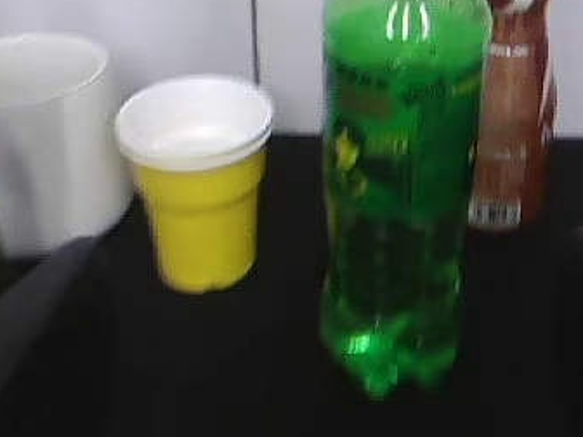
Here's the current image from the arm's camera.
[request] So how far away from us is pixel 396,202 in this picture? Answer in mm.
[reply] Approx. 353 millimeters.
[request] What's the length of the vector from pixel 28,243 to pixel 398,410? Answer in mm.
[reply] Approx. 246 millimeters.
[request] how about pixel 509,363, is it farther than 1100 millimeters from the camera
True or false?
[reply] False.
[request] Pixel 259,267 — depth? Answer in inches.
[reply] Approx. 20.4 inches.
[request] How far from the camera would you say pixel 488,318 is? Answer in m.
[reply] Approx. 0.469 meters.
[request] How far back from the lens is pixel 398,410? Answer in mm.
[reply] Approx. 421 millimeters.
